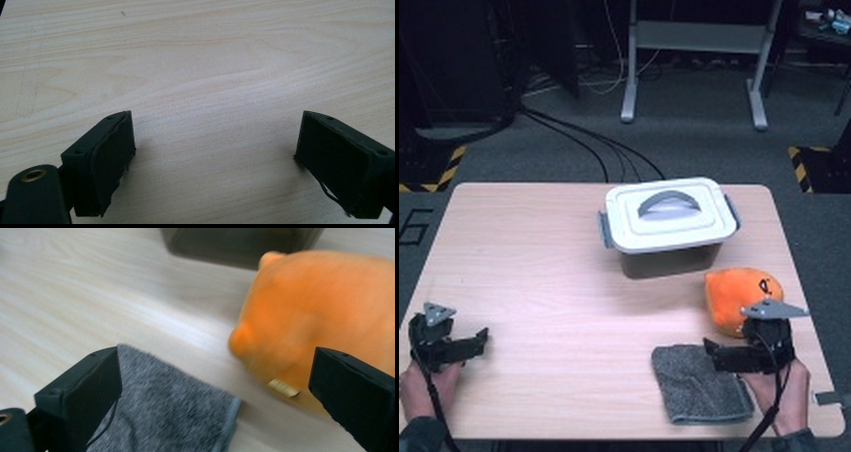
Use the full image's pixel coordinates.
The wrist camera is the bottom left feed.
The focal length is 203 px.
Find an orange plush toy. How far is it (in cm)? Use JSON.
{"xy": [320, 307], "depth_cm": 12.5}
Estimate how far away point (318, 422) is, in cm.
17.9
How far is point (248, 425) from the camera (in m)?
0.18
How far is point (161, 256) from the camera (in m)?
0.30
